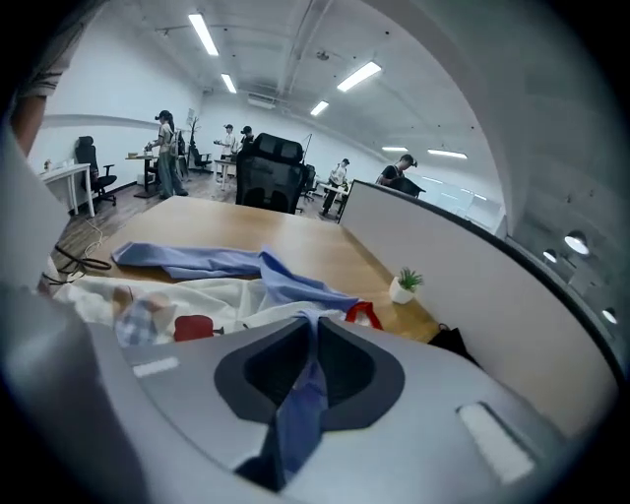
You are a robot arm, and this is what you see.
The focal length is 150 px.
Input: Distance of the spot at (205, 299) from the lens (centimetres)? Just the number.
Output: 17.8
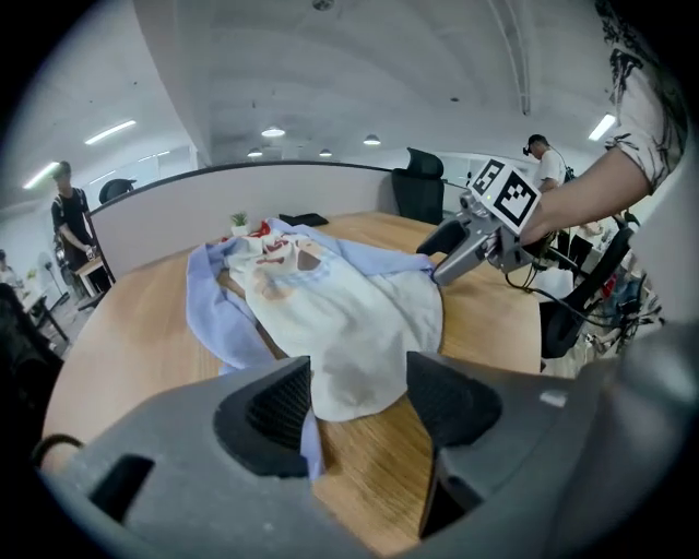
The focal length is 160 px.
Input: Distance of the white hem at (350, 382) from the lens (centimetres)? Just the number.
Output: 11.9
